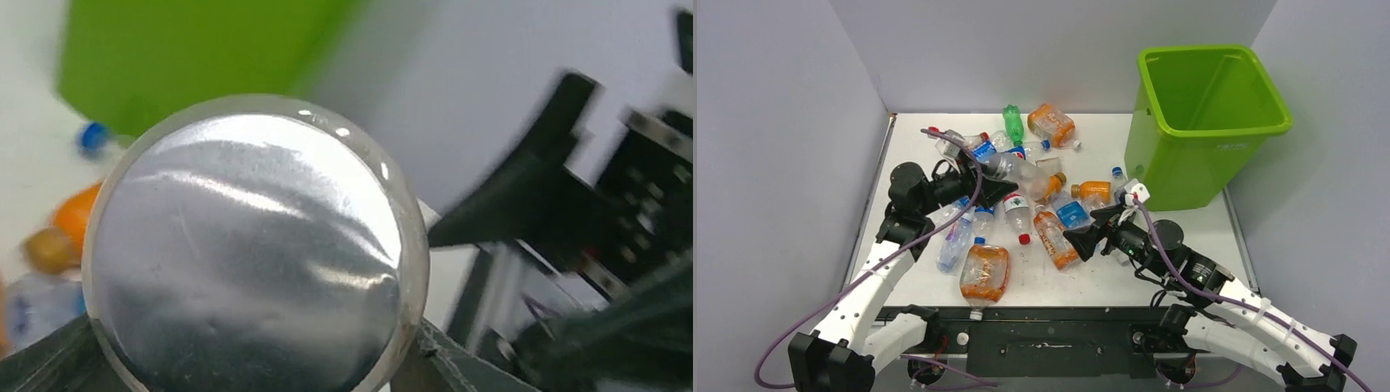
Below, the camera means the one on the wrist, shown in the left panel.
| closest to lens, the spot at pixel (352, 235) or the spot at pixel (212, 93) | The spot at pixel (352, 235) |
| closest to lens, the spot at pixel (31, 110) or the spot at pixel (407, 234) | The spot at pixel (407, 234) |
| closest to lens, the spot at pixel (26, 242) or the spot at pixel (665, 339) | The spot at pixel (665, 339) |
